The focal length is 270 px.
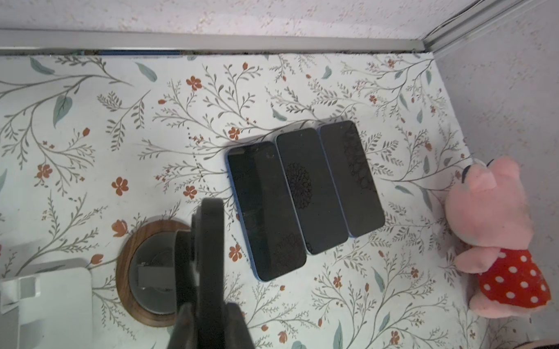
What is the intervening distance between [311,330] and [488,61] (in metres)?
0.56

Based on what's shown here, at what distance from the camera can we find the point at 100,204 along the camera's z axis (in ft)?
0.78

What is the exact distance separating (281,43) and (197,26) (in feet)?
0.43

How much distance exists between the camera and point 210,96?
12.83 inches

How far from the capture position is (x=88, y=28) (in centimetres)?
27.4

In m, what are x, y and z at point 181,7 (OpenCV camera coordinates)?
(-0.121, -0.194, 0.314)

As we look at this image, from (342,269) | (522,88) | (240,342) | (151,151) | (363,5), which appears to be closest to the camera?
(240,342)

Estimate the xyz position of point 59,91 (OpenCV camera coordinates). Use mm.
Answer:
(-221, -79, 232)

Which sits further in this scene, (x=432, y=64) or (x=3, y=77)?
(x=432, y=64)

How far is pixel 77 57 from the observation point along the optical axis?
247 mm

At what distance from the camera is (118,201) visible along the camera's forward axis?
246mm

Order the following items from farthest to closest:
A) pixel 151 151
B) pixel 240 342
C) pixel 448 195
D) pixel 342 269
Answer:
pixel 448 195, pixel 342 269, pixel 151 151, pixel 240 342

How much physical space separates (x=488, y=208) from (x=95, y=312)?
500mm

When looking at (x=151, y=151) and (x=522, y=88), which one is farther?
(x=522, y=88)

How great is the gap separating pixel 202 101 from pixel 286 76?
0.14m

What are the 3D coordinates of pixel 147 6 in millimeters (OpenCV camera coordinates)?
(-154, -187, 290)

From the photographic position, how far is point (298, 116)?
39.7 centimetres

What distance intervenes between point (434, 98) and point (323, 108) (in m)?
0.26

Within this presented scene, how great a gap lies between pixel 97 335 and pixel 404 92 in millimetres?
554

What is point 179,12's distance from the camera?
31.9cm

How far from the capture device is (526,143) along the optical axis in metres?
0.59

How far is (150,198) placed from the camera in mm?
264

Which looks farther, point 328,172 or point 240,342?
point 328,172
